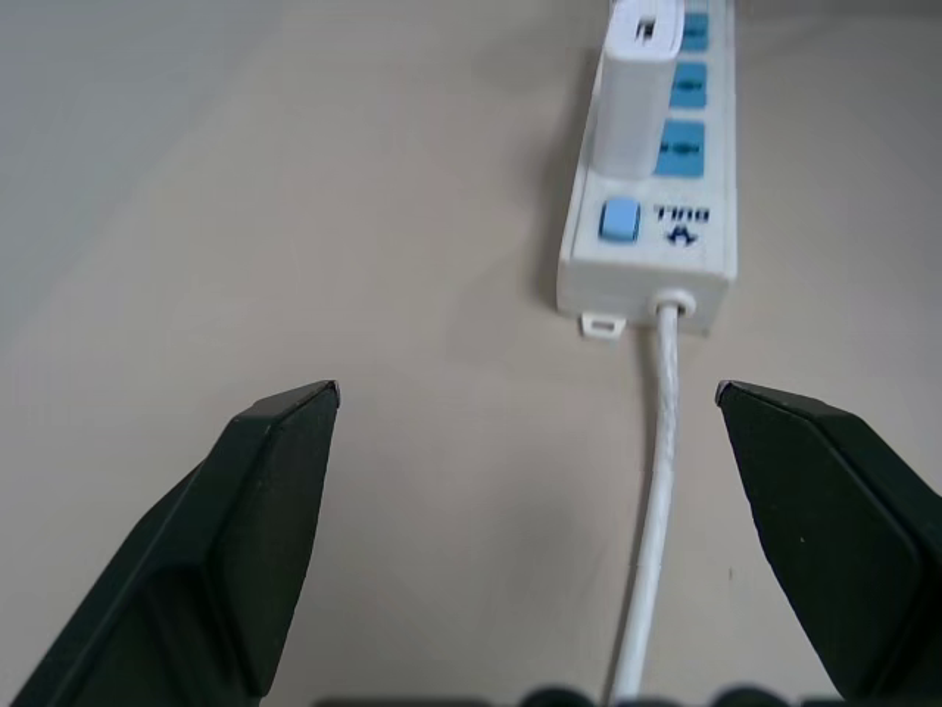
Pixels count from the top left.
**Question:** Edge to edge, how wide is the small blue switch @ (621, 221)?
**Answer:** about 13 mm

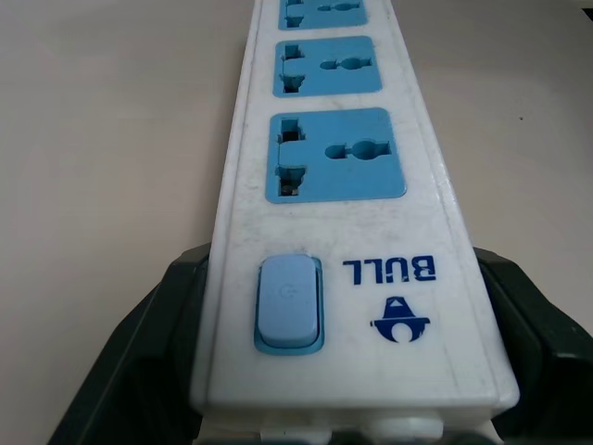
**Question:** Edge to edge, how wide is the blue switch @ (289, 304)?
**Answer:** about 12 mm

